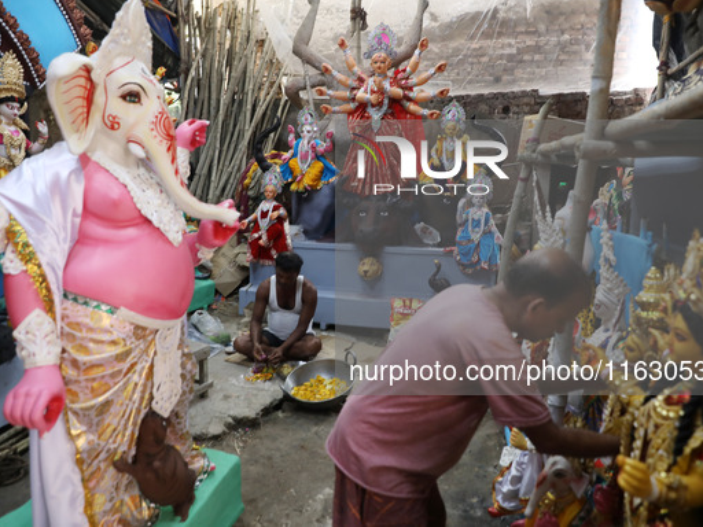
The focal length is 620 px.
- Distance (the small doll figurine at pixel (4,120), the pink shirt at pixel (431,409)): 2.94 m
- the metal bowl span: 0.50 m
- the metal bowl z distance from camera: 3.91 m
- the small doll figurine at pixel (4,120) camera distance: 3.46 m
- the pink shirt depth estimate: 1.94 m
